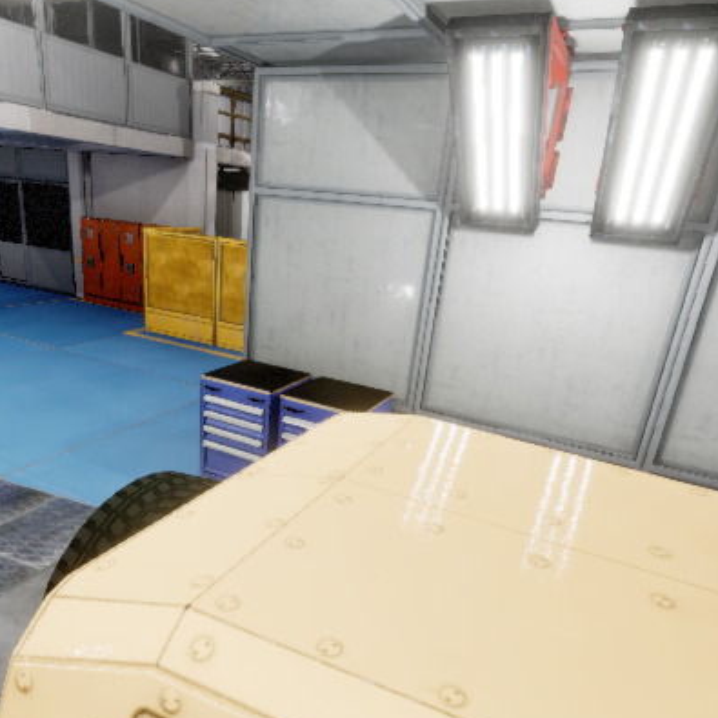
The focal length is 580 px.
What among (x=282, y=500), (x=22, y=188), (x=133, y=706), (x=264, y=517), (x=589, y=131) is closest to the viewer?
(x=133, y=706)

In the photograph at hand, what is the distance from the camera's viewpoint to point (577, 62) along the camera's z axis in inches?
184

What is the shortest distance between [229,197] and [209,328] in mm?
11530

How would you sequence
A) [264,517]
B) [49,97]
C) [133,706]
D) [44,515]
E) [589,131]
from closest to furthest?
[133,706]
[264,517]
[589,131]
[44,515]
[49,97]

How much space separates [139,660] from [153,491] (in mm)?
1052

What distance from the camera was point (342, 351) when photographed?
19.4 ft

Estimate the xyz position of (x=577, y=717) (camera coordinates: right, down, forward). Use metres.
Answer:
(0.37, 0.61, 0.96)

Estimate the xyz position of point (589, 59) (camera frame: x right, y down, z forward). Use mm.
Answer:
(1715, -2222, 4831)

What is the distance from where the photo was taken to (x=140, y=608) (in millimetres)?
1115

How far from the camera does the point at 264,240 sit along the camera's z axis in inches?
238

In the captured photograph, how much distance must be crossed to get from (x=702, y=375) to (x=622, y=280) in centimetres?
95

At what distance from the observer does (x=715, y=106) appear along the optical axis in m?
3.76

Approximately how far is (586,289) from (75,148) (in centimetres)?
1375

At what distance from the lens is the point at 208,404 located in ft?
18.5

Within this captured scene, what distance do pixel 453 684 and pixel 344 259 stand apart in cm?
499

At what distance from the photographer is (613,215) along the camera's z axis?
4.60 meters

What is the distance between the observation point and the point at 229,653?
1.02m

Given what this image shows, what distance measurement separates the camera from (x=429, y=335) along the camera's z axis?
5465 mm

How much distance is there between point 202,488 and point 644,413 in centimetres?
403

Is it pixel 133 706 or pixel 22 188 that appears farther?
pixel 22 188

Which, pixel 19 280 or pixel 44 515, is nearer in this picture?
pixel 44 515

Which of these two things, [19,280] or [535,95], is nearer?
[535,95]

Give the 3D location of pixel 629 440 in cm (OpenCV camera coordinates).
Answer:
(224, 71, 499)
